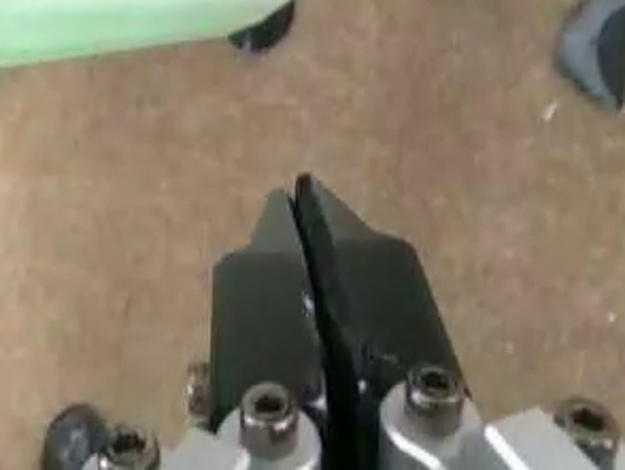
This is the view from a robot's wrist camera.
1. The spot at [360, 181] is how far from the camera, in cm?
50cm
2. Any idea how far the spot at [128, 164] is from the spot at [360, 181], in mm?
188mm
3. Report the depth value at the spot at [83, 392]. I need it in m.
0.51m
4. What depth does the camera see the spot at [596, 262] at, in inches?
18in
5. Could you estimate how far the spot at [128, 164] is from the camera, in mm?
543mm
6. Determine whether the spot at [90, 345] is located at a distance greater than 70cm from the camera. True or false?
false
